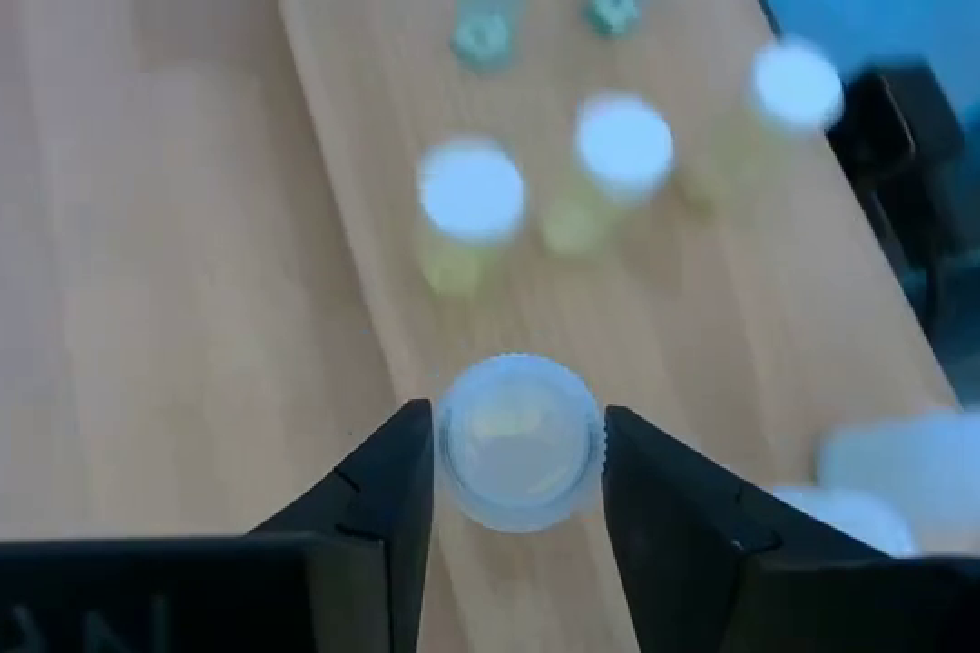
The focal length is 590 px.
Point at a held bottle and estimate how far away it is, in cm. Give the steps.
Position in the image: (518, 441)
Endpoints: (519, 354), (519, 532)
Size in pixels = 532 - 354 = 178 px
Actual size ~ 3.1 cm
Depth = focal length * actual size / size in pixels = 590 * 3.1 / 178 = 10.3 cm
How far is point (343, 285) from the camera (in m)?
0.250
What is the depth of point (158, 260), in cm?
24.4
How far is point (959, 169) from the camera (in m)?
0.247
